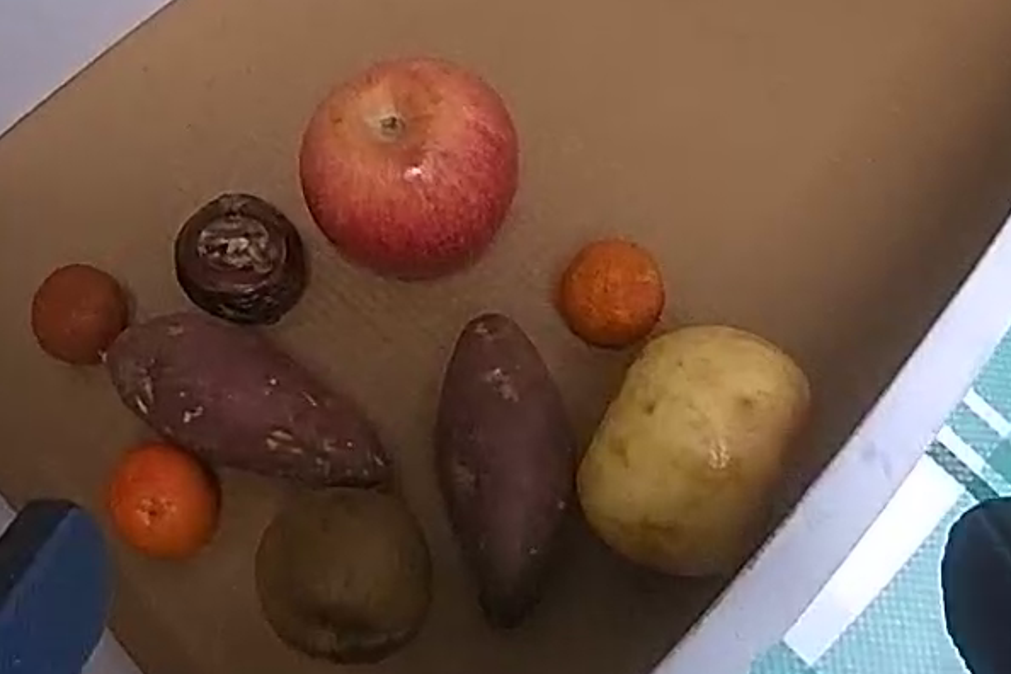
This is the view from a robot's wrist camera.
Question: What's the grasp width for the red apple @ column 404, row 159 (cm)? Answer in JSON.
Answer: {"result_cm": 6.6}

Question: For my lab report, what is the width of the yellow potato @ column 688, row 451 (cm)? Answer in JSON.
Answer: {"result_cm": 4.7}

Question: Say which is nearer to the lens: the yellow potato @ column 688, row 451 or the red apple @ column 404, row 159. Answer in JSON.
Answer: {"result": "yellow potato"}

